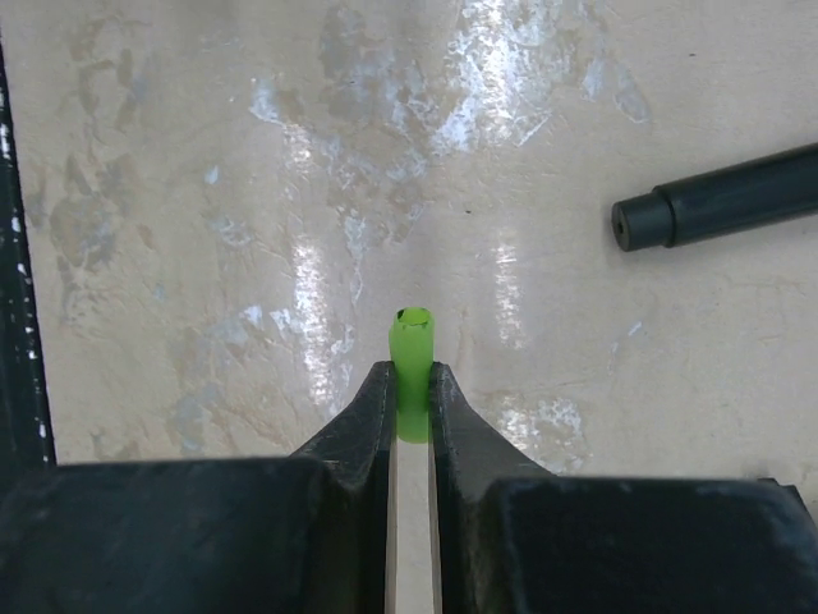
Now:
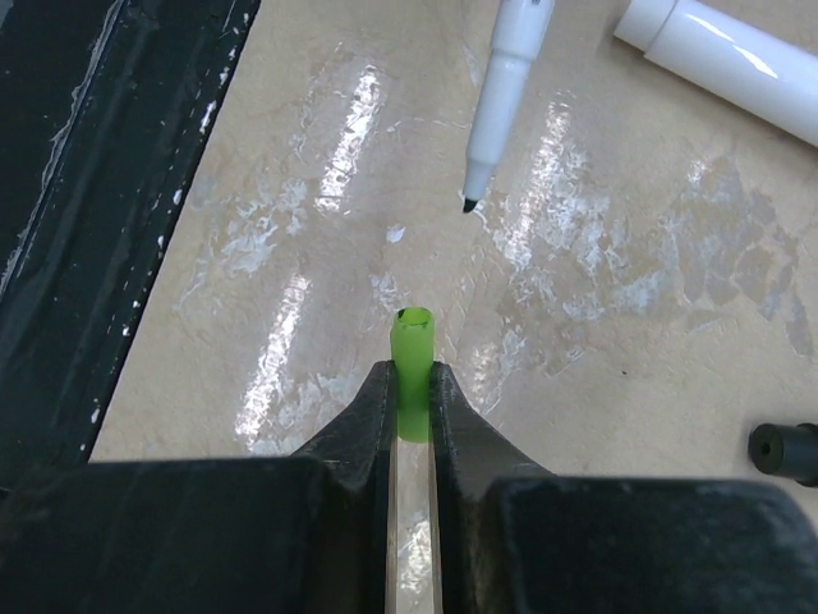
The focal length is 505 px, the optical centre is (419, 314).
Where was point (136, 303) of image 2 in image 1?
[28, 329]
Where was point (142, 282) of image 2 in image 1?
[24, 309]
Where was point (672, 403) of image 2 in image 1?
[525, 224]
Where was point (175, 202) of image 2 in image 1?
[16, 230]
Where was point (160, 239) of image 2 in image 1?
[20, 268]
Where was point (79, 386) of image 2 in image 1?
[19, 413]
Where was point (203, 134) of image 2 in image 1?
[11, 162]
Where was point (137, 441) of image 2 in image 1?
[85, 438]
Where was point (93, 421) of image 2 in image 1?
[43, 436]
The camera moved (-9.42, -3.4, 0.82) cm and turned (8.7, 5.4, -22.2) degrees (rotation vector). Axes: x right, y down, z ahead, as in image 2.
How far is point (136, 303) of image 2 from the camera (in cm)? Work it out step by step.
Match in image 1: (28, 329)
Lens distortion: small
Without the rotation = (28, 329) rotated by (-8.7, -5.4, 22.2) degrees = (-39, 238)
Shift in x = -39 - 136 = -175 px
Pixels from centre = -39 - 419 = -458 px
Depth = (focal length × move right - pixels from centre × move ahead) / shift = (505 × (-9.42) - (-458) × 0.82) / (-175) = (-4757.1 - (-375.56)) / (-175) = -4381.54 / (-175) = 25.0 cm
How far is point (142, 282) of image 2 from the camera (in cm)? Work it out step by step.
Match in image 1: (24, 309)
Lens distortion: small
Without the rotation = (24, 309) rotated by (-8.7, -5.4, 22.2) degrees = (-32, 217)
Shift in x = -32 - 142 = -174 px
Pixels from centre = -32 - 419 = -451 px
Depth = (focal length × move right - pixels from centre × move ahead) / shift = (505 × (-9.42) - (-451) × 0.82) / (-174) = (-4757.1 - (-369.82)) / (-174) = -4387.28 / (-174) = 25.2 cm
